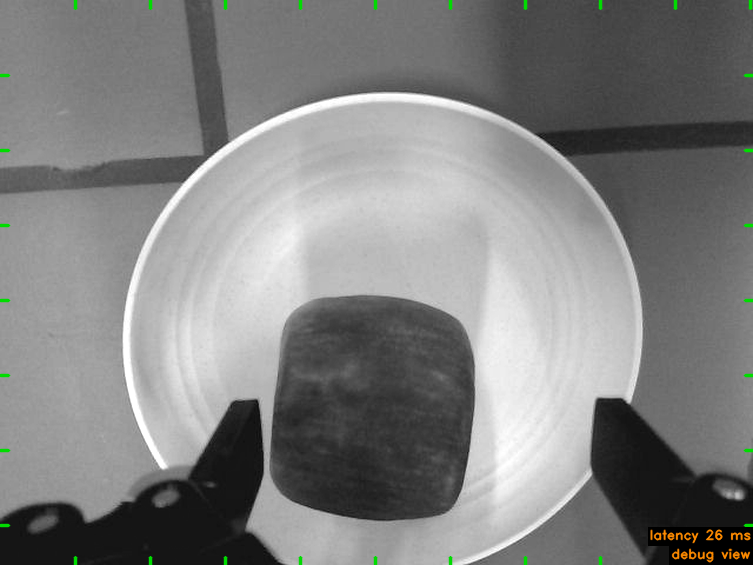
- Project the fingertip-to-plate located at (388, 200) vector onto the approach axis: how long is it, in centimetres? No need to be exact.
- 7 centimeters
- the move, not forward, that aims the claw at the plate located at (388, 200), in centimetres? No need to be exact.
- 1 centimeter to the left / 6 centimeters up
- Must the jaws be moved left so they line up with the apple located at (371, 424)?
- yes
